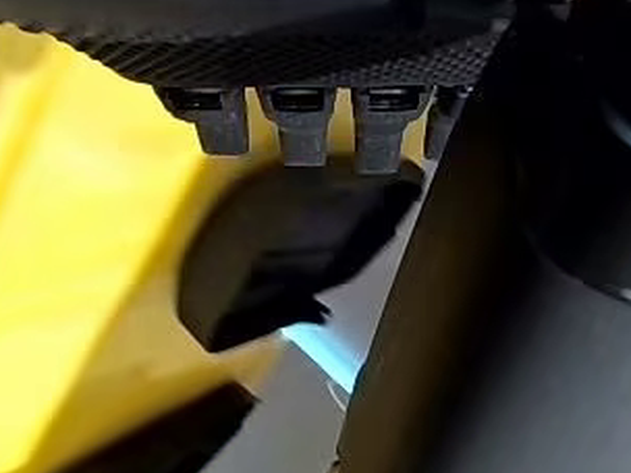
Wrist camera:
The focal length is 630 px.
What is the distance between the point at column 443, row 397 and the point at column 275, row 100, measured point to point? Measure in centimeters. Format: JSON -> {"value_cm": 8.6}
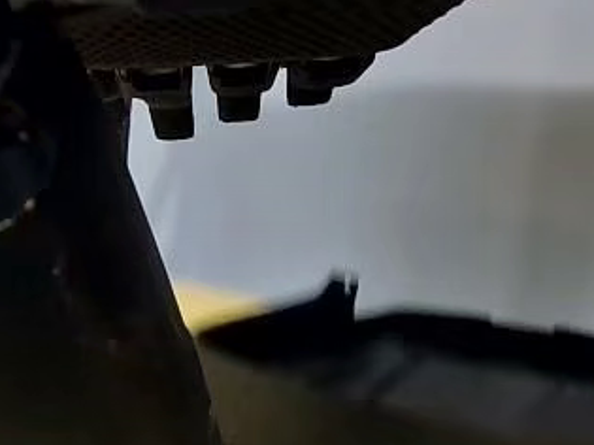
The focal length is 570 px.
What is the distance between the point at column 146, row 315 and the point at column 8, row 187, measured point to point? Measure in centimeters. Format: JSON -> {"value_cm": 2.1}
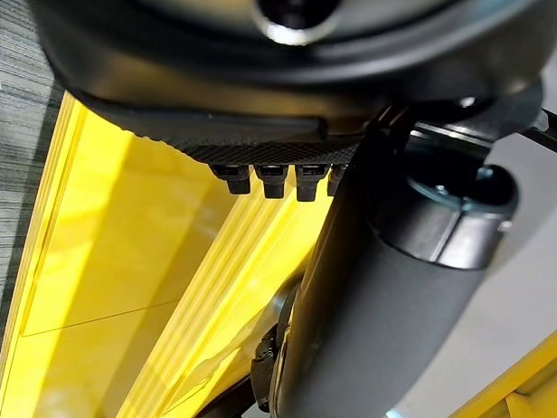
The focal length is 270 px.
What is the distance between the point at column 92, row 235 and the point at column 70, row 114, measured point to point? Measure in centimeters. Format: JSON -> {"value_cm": 23.3}
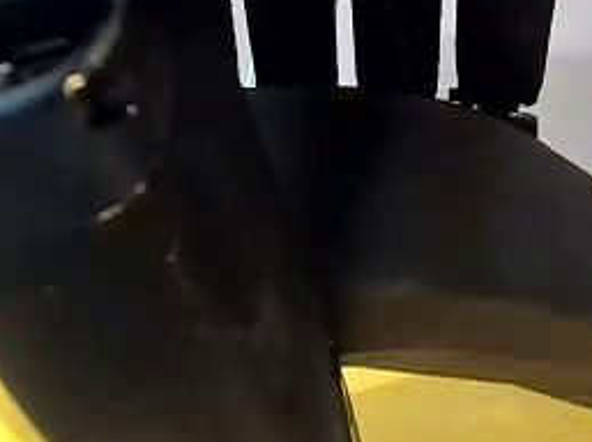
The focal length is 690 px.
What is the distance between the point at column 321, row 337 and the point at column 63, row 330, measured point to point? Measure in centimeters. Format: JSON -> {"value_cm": 2.7}
